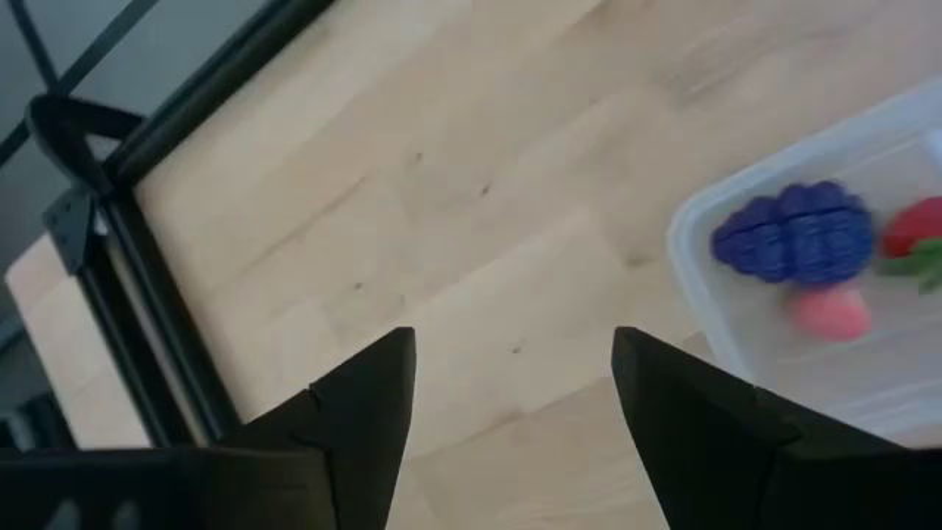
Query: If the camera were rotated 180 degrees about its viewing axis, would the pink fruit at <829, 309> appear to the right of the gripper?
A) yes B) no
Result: B
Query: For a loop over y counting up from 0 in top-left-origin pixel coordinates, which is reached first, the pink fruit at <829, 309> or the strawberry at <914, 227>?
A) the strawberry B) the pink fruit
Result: A
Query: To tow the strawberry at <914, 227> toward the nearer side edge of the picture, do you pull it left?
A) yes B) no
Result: B
